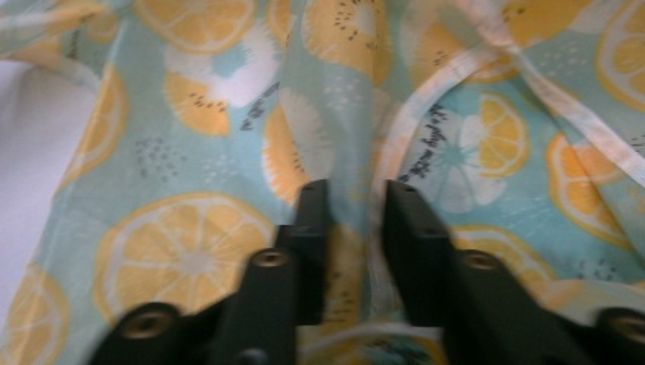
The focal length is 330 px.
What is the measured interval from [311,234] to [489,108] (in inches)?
4.39

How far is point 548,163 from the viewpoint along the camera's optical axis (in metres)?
0.138

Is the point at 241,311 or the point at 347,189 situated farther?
the point at 347,189

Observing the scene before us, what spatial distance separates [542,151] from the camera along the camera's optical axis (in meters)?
0.138

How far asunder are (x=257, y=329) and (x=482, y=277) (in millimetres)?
44

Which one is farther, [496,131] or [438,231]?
[496,131]

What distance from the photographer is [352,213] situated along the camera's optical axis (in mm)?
94

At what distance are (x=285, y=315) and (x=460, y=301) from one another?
0.034 m

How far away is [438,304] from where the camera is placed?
0.246 ft

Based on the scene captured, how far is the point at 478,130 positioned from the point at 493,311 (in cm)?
10.4

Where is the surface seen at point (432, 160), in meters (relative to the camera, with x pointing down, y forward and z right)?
(-0.010, 0.140, 0.048)

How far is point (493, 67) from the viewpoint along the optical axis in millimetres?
144

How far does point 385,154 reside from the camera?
0.132 metres

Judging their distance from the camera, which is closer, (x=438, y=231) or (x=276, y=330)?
(x=276, y=330)

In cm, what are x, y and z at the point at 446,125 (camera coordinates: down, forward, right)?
(-2.5, 14.1, 5.4)

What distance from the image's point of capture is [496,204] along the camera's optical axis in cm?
13.9

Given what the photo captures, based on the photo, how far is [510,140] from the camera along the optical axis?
0.141 meters

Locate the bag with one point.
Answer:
[189,114]
